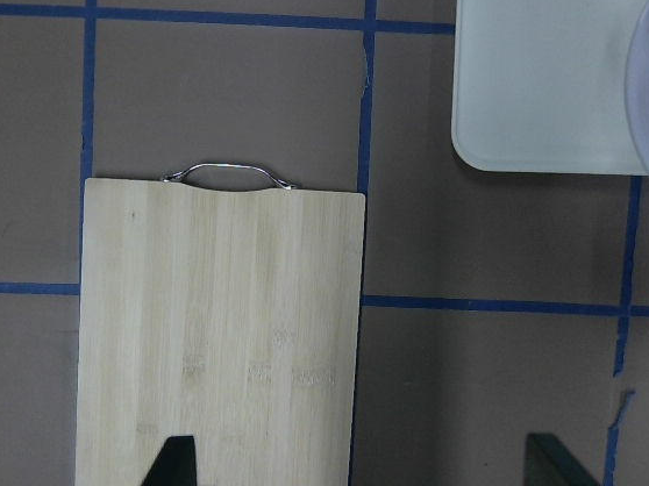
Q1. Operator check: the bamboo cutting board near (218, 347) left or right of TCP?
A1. left

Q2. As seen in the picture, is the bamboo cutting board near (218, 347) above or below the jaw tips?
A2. above

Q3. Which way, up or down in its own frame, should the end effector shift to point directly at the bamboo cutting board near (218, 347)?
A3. down

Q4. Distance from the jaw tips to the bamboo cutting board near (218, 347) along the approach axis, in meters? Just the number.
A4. 0.309

